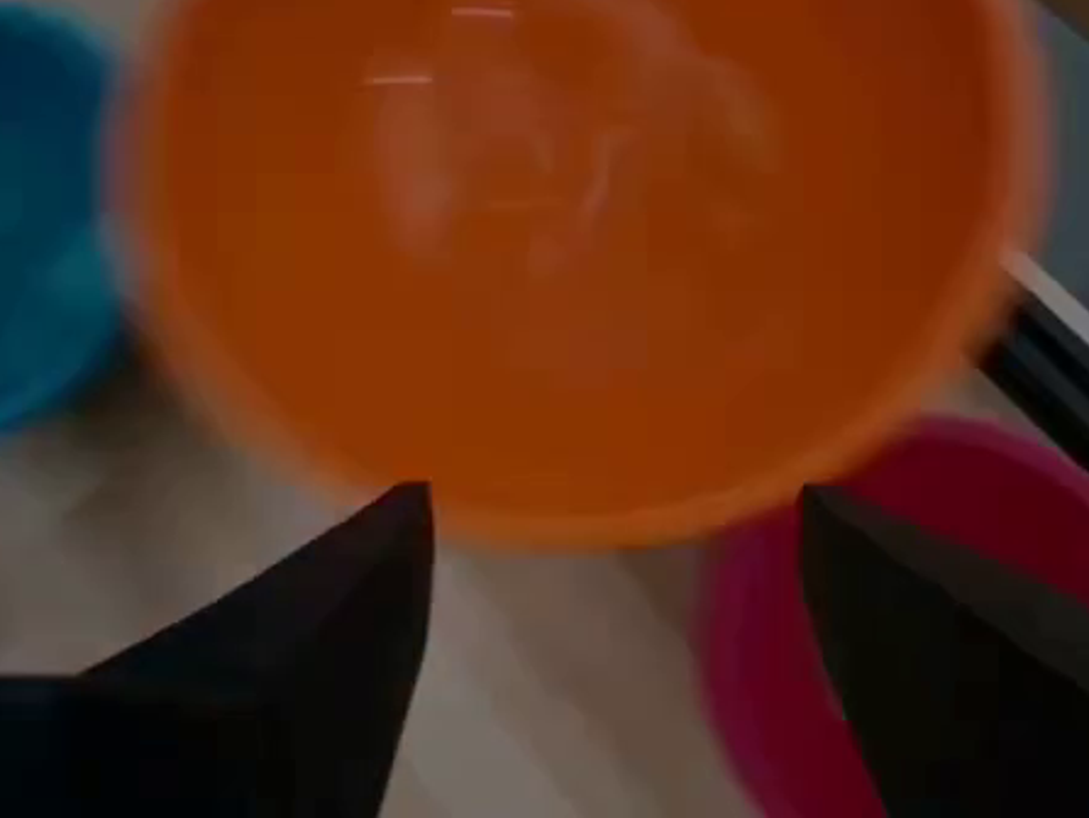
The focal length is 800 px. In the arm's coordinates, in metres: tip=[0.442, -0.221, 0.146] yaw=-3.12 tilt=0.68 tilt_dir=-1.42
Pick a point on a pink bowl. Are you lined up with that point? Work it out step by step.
Pink bowl: at (1019, 526)
Where the gripper would land if lowered vertically: (616, 585)
Offset right in the image ≈ 0.110 m
Offset up in the image ≈ 0.013 m
Image right, in the arm's axes = (cos(yaw), sin(yaw)) = (cos(-3.12), sin(-3.12)) = (-1.000, -0.022)
Image up, in the arm's axes = (-sin(yaw), cos(yaw)) = (0.022, -1.000)
Move = offset right × image right + offset up × image up = 0.110 × (-1.000, -0.022) + 0.013 × (0.022, -1.000) = (-0.110, -0.015) m
New position = tip + move = (0.442, -0.221) + (-0.110, -0.015) = (0.332, -0.236) m
Length of the move = √((-0.110)² + (-0.015)²) = 0.111 m
Lined up (within 0.02 m)? 0.111 ≥ 0.02, so no
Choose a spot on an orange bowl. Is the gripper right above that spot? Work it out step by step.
Orange bowl: at (567, 208)
Where the gripper would land if lowered vertically: (616, 585)
Offset right in the image ≈ -0.011 m
Offset up in the image ≈ 0.116 m
Image right, in the arm's axes = (cos(yaw), sin(yaw)) = (cos(-3.12), sin(-3.12)) = (-1.000, -0.022)
Image up, in the arm's axes = (-sin(yaw), cos(yaw)) = (0.022, -1.000)
Move = offset right × image right + offset up × image up = -0.011 × (-1.000, -0.022) + 0.116 × (0.022, -1.000) = (0.014, -0.116) m
New position = tip + move = (0.442, -0.221) + (0.014, -0.116) = (0.456, -0.337) m
Length of the move = √(0.014² + (-0.116)²) = 0.117 m
Lined up (within 0.02 m)? 0.117 ≥ 0.02, so no
